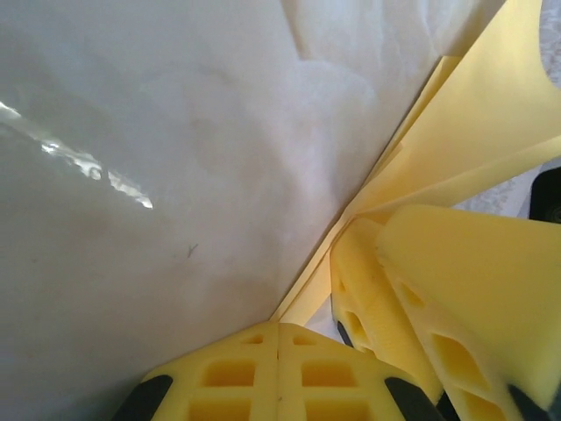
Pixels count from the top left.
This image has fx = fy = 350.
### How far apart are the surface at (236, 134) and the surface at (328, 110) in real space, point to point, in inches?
1.1 in.

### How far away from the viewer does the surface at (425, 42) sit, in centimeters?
10.0 cm.

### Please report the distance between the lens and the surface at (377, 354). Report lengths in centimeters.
8.8 cm.

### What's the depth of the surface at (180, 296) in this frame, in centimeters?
6.4 cm.

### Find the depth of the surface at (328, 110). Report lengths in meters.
0.077 m.

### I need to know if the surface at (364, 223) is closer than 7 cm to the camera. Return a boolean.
False

